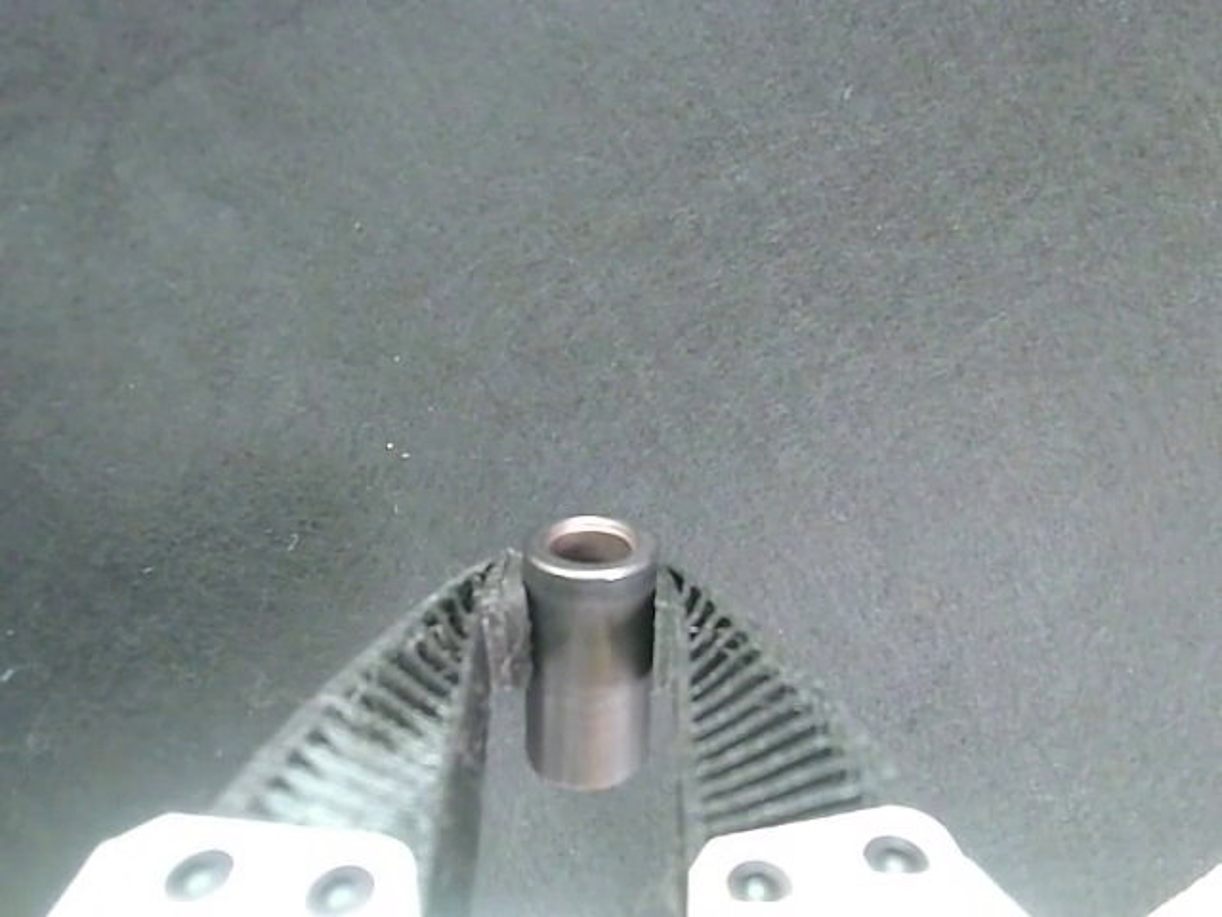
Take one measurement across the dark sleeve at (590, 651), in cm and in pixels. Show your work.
Physical size ~ 4.1 cm
Opposite edges: (590, 516), (590, 789)
Size in the image = 789 - 516 = 273 px
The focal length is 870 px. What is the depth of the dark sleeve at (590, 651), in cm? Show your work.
Distance = focal length * physical size / size in the image = 870 * 4.1 / 273 = 13.1 cm
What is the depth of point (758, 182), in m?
0.219
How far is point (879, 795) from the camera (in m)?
0.085
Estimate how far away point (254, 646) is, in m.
0.200
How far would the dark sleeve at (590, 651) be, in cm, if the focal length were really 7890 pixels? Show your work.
Distance = focal length * physical size / size in the image = 7890 * 4.1 / 273 = 118.5 cm
